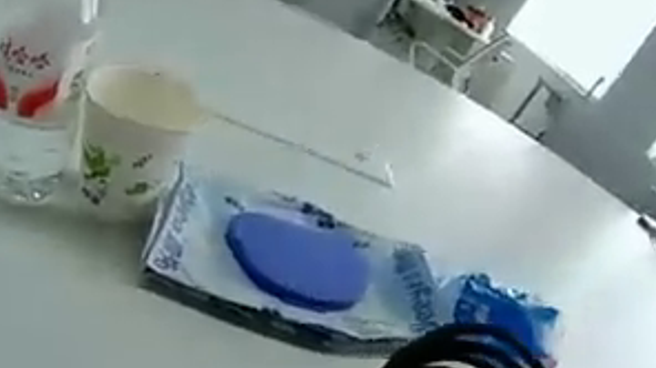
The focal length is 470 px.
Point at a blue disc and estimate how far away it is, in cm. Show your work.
Position in the image: (284, 260)
Endpoints: (226, 241), (368, 282)
Size in the image = √((368 − 226)² + (282 − 241)²) = 148 px
Actual size ≈ 10.6 cm
Distance = focal length × actual size / size in the image = 470 × 10.6 / 148 = 33.7 cm
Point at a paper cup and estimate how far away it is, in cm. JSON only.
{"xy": [134, 138], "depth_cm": 22.0}
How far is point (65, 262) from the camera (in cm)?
22.9
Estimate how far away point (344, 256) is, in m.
0.348
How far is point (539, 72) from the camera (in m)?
3.397
